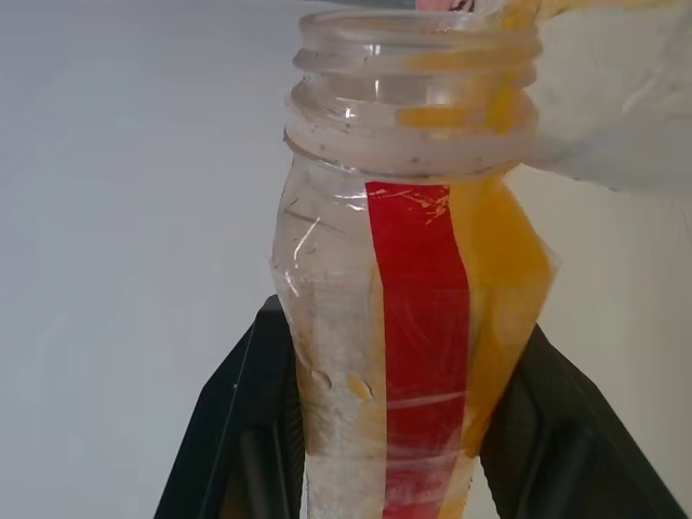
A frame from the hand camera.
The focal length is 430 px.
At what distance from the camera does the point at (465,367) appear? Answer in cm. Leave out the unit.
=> 6.2
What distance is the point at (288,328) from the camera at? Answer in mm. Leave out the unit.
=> 72
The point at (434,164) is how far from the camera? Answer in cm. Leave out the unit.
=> 6.2
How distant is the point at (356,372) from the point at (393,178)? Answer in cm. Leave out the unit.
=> 2.9
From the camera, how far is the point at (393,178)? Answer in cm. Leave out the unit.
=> 6.3
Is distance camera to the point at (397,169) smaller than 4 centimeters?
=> No
